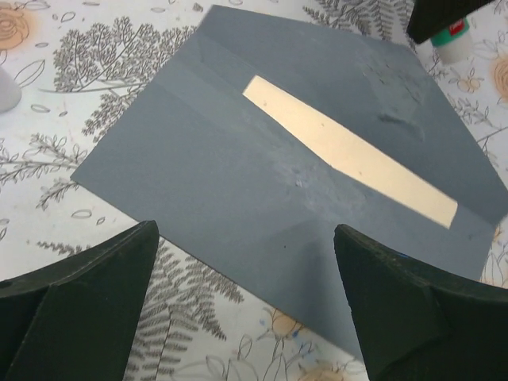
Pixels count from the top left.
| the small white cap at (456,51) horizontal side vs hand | Right. |
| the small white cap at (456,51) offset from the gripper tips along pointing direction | 10 centimetres. |
